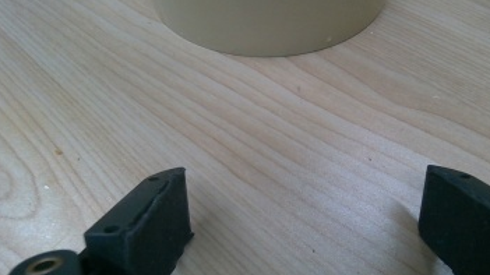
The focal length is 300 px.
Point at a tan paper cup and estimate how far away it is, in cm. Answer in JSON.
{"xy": [249, 25], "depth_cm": 12.9}
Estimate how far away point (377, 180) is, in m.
0.111
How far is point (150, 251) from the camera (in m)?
0.065
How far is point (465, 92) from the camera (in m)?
0.131
